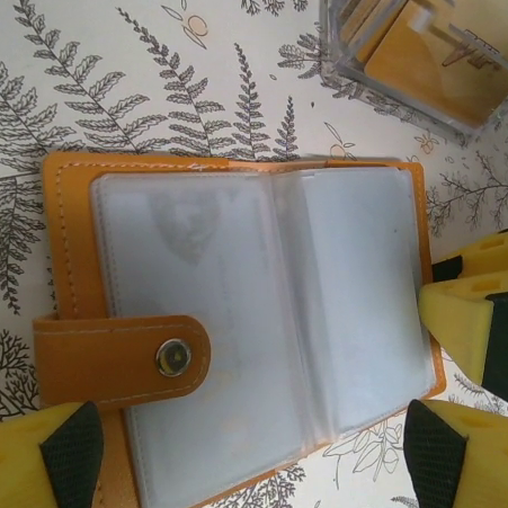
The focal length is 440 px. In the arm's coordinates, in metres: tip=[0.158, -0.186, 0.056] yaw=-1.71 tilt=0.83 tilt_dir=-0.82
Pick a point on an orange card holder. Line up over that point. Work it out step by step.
Orange card holder: at (241, 329)
Spot straight below the gripper: (181, 402)
Error right in the image ≈ 0.019 m
Error up in the image ≈ 0.020 m
Image right, in the arm's axes = (cos(yaw), sin(yaw)) = (cos(-1.71), sin(-1.71)) = (-0.139, -0.990)
Image up, in the arm's axes = (-sin(yaw), cos(yaw)) = (0.990, -0.139)
Move = error right × image right + error up × image up = 0.019 × (-0.139, -0.990) + 0.020 × (0.990, -0.139) = (0.017, -0.022) m
Goal = tip + move = (0.158, -0.186) + (0.017, -0.022) = (0.175, -0.208) m
Distance to move = √(0.017² + (-0.022)²) = 0.028 m
Already lined up (within 0.02 m)? 0.028 ≥ 0.02, so no
